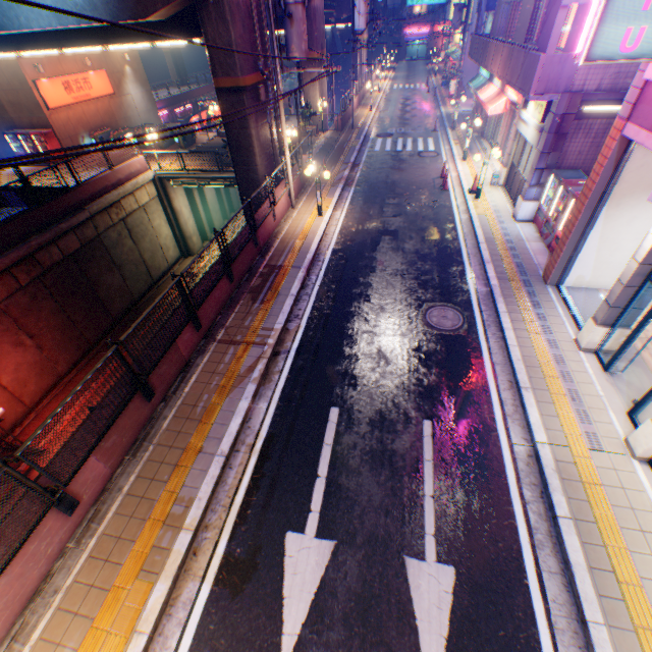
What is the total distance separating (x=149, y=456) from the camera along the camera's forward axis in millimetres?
6879

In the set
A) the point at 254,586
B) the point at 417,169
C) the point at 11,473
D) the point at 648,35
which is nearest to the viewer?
the point at 11,473

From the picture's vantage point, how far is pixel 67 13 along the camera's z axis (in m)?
3.45

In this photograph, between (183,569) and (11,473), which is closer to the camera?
(11,473)

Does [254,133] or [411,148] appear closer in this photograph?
[254,133]

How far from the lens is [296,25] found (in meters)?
11.0

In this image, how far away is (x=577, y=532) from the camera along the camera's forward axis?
5.46 metres

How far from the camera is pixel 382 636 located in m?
4.82

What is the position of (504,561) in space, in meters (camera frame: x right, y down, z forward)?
(2.96, 3.90, 5.39)

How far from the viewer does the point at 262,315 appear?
10094 mm

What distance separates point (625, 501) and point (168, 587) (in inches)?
311

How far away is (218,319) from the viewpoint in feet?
32.8

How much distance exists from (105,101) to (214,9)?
20.7 meters

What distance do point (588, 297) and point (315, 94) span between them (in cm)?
2458

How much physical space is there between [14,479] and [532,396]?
31.3 ft

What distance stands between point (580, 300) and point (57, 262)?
21425 millimetres

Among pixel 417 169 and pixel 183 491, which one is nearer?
pixel 183 491

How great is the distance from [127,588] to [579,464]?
27.1 feet

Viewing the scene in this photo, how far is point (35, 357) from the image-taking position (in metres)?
15.0

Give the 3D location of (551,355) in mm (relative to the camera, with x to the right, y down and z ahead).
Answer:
(5738, 738, 8289)

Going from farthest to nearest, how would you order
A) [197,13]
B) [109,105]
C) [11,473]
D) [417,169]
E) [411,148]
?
[109,105], [411,148], [417,169], [197,13], [11,473]

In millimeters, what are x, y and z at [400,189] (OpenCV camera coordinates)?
(4016, -7294, 17484)

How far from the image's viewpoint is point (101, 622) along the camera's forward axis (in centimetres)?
495
